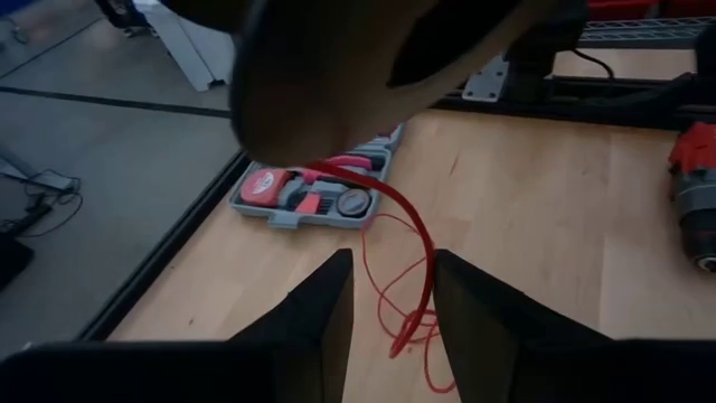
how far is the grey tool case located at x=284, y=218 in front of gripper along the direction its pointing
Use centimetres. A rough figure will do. Around 31 cm.
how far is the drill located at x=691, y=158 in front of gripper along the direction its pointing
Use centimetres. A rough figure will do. Around 24 cm.
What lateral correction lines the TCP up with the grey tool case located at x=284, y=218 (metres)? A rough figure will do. Left by 0.10 m.
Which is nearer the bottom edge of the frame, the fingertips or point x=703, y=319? Point x=703, y=319.
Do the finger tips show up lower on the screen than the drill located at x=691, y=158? Yes.
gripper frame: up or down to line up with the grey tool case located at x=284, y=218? Down.
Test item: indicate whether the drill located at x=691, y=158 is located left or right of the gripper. Right.
